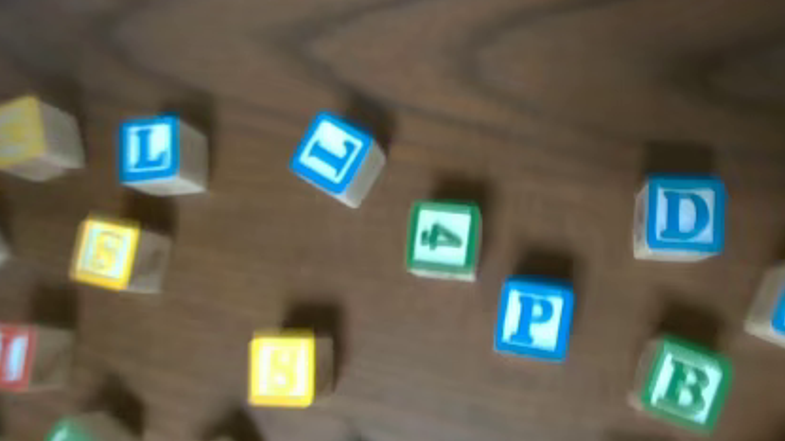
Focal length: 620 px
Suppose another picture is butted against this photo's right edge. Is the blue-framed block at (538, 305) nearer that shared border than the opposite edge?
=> Yes
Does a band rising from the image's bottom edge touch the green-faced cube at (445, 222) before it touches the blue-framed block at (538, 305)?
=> No
